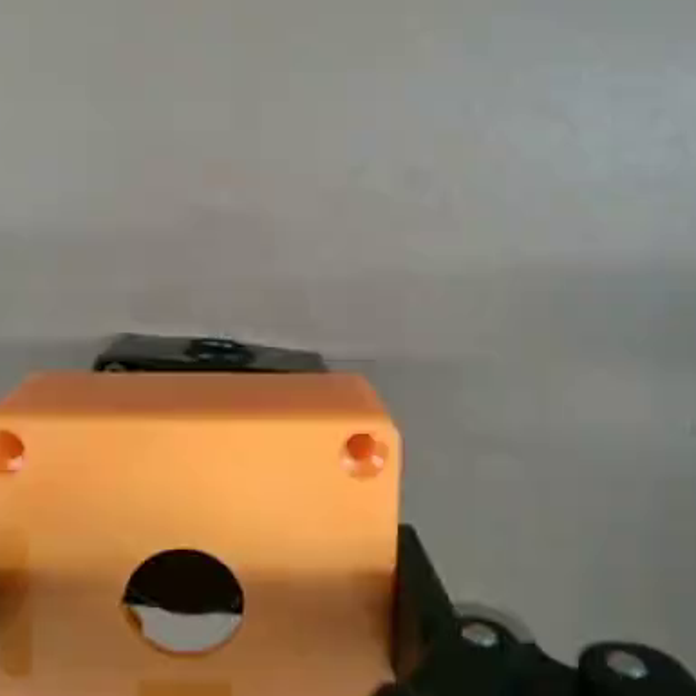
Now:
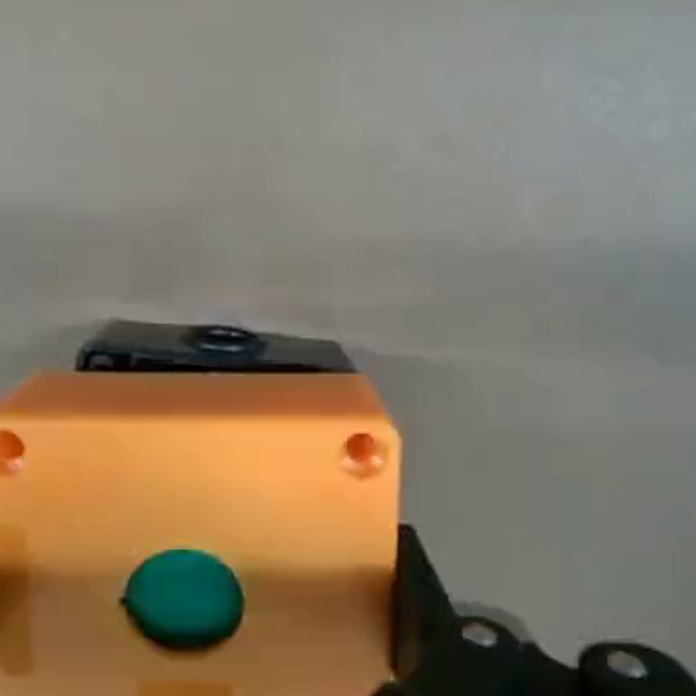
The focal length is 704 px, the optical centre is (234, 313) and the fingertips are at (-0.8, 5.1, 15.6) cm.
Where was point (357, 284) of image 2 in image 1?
[338, 302]
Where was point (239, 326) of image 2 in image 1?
[231, 338]
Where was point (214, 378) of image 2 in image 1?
[215, 377]
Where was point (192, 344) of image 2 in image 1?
[192, 355]
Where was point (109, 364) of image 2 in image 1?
[118, 372]
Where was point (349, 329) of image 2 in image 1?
[333, 341]
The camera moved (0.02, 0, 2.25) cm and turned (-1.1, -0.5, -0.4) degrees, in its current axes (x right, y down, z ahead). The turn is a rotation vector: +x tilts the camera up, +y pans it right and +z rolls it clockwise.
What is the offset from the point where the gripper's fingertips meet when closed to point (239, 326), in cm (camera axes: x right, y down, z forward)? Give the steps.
In image 1: (231, 338)
Lens distortion: small
Corrected for the turn = (231, 338) rotated by (1.1, 0.5, 0.4) degrees = (237, 324)
Shift in x = 237 - 239 = -2 px, too small to triangulate
Depth by eye ≈ 19.7 cm
Right of the camera = (x - centre x) × depth / focal length = (239 - 234) × 19.7 / 704 = 0.1 cm
Down from the camera = (y - centre y) × depth / focal length = (326 - 313) × 19.7 / 704 = 0.4 cm
From the fingertips = (right, down, depth) - fingertips = (0.1, 0.4, 19.7) - (-0.8, 5.1, 15.6) = (0.9, -4.7, 4.1) cm
Would the fingertips close on that exact spot? no
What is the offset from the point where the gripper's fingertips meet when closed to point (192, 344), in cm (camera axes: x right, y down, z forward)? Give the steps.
In image 1: (192, 355)
Lens distortion: small
Corrected for the turn = (192, 355) rotated by (1.1, 0.5, 0.4) degrees = (198, 341)
Shift in x = 198 - 192 = 6 px, too small to triangulate
Depth by eye ≈ 18.5 cm
Right of the camera = (x - centre x) × depth / focal length = (192 - 234) × 18.5 / 704 = -1.1 cm
Down from the camera = (y - centre y) × depth / focal length = (344 - 313) × 18.5 / 704 = 0.8 cm
From the fingertips = (right, down, depth) - fingertips = (-1.1, 0.8, 18.5) - (-0.8, 5.1, 15.6) = (-0.3, -4.3, 2.9) cm
Would the fingertips close on that exact spot? no
